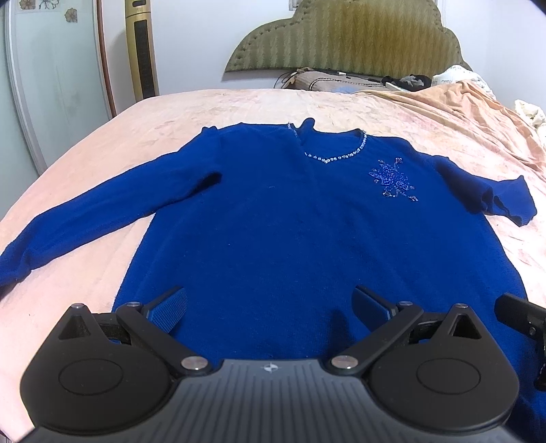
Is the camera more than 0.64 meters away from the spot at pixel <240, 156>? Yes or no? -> No.
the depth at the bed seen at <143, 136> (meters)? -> 0.411 meters.
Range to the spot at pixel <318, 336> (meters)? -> 0.153 meters.
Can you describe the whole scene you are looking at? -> A blue long-sleeved garment is spread out on a bed with a peach-coloured sheet. Black robotic parts are in the foreground, and a green scalloped headboard stands at the far end. There are pale walls behind the bed.
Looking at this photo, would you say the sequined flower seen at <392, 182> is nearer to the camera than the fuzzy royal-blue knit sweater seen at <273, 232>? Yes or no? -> No.
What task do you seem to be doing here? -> I seem to be handling a garment laid out on a bed, perhaps to fold it.
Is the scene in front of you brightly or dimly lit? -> Brightly
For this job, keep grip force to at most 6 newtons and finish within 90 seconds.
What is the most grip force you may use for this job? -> I may use at most 6 newtons of grip force.
